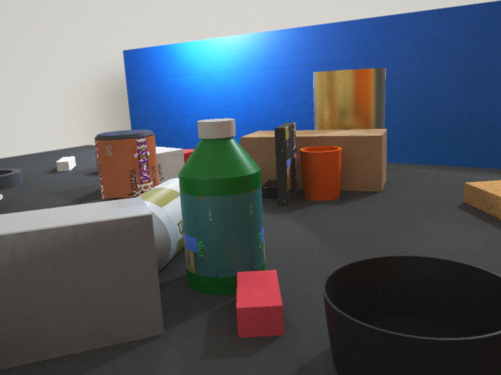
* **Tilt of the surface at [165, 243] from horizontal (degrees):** 89°
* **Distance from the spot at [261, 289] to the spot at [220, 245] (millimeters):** 53 millimeters
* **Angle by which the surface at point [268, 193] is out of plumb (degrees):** 0°
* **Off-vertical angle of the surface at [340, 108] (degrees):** 1°
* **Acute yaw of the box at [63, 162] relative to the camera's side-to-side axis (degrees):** 80°
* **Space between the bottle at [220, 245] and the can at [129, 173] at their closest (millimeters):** 189 millimeters
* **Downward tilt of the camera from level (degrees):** 12°
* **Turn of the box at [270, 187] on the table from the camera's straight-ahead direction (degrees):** 17°
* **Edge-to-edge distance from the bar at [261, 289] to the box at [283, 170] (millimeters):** 268 millimeters
